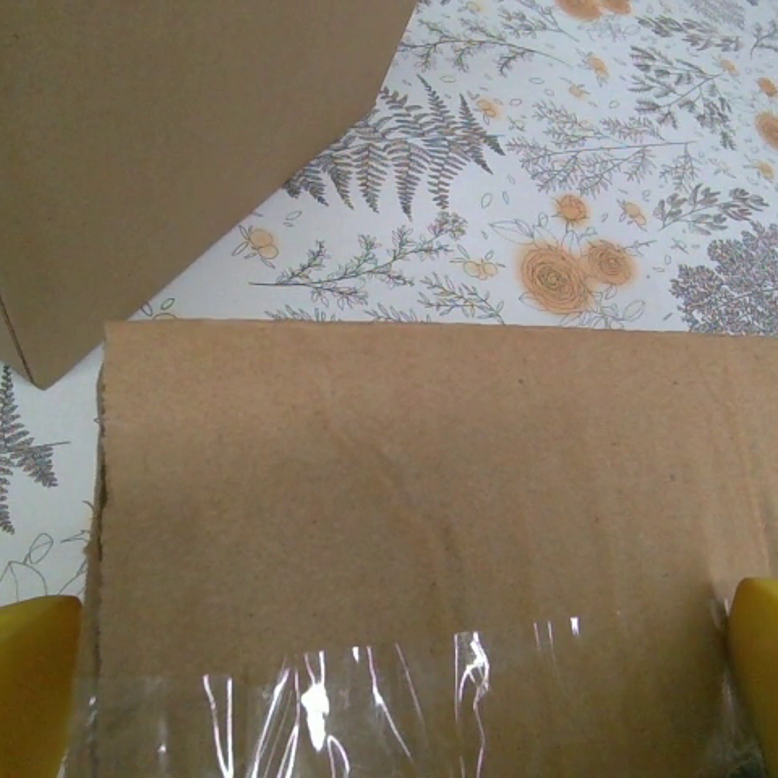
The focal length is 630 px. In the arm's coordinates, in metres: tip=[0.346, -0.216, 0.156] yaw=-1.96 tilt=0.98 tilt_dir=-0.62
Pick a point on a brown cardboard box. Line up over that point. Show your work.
Brown cardboard box: pixel (64, 149)
Where the gripper would land: (403, 621)
Error right in the picture ≈ -0.075 m
Error up in the picture ≈ 0.109 m
Picture right, in the arm's axes = (cos(yaw), sin(yaw)) = (cos(-1.96), sin(-1.96)) = (-0.379, -0.925)
Picture up, in the arm's axes = (-sin(yaw), cos(yaw)) = (0.925, -0.379)
Move = error right × picture right + error up × picture up = -0.075 × (-0.379, -0.925) + 0.109 × (0.925, -0.379) = (0.129, 0.028) m
Goal = tip + move = (0.346, -0.216) + (0.129, 0.028) = (0.475, -0.188) m
Length of the move = √(0.129² + 0.028²) = 0.132 m
Lined up already (within 0.02 m)? 0.132 ≥ 0.02, so no
